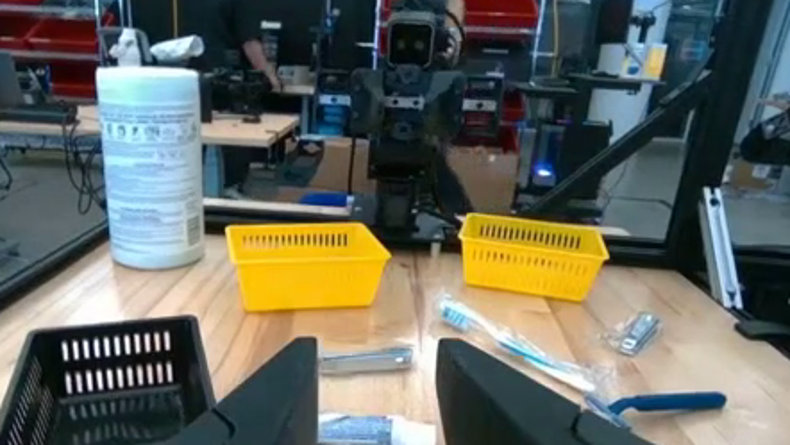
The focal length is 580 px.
Using clock directions with 12 straight ahead, is the thin blue razor handle at (678, 399) nearer 9 o'clock or 3 o'clock for someone behind the camera facing the same way?
3 o'clock

If this shot were displayed unmirrored, unlike a selfie preview, is the white toothpaste tube at (392, 435) on the left or right of the thin blue razor handle at (678, 399)?
left

